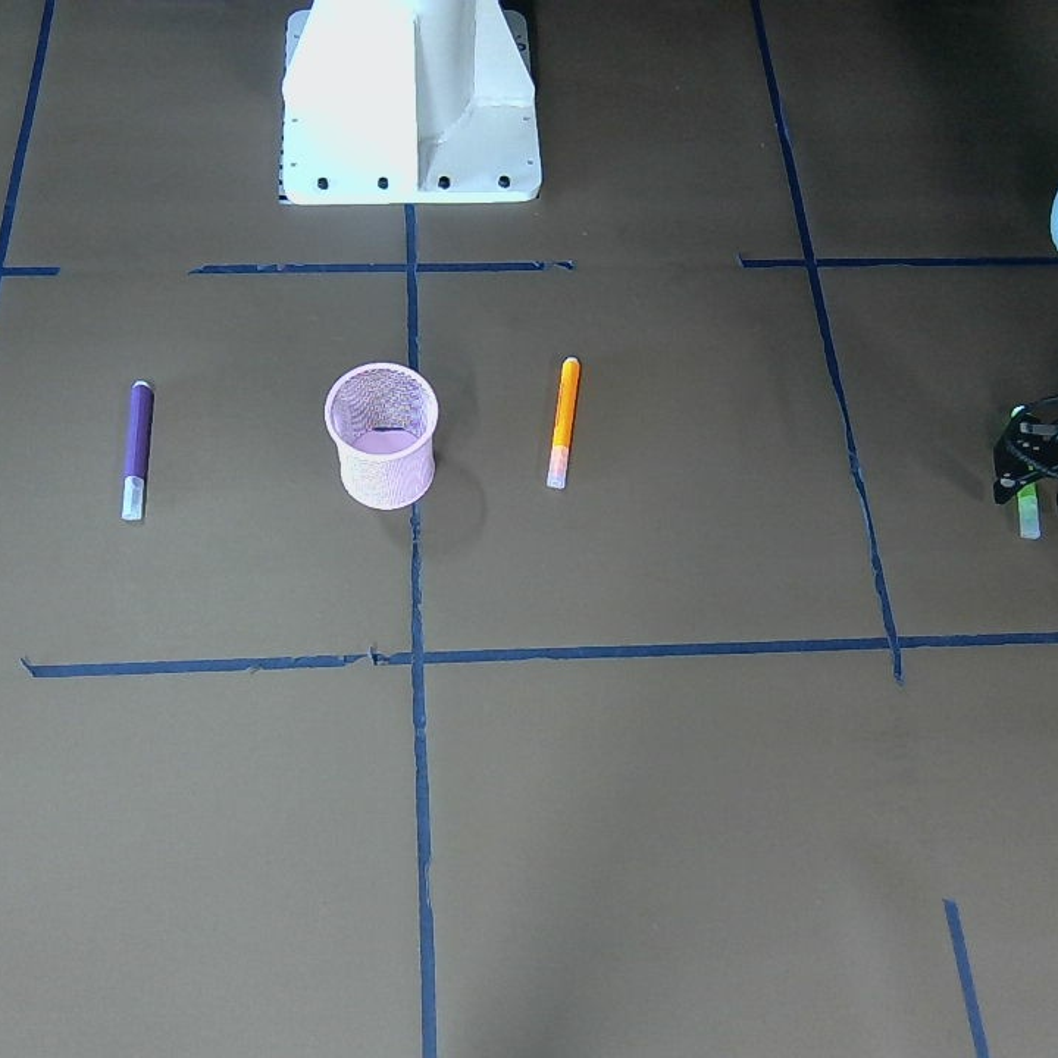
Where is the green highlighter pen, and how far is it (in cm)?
(1029, 503), 91.6 cm
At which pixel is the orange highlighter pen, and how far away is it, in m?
(569, 376), 0.945 m
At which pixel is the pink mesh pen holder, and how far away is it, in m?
(381, 416), 0.911 m
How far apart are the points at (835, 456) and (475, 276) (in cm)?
38.5
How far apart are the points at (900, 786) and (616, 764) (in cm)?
22.7
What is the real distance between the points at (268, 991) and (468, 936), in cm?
14.8
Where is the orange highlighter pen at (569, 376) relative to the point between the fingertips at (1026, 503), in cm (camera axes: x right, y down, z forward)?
-40.7, -11.9, 3.5
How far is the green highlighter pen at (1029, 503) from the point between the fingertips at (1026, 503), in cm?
0.8
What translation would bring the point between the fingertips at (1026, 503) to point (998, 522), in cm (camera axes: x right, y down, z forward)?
-2.3, 1.7, 0.3
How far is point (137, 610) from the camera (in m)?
0.843
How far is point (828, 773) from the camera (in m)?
0.813
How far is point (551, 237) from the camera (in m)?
1.020
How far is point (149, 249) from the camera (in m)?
0.995
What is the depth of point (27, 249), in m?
0.981
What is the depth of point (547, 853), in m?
0.779
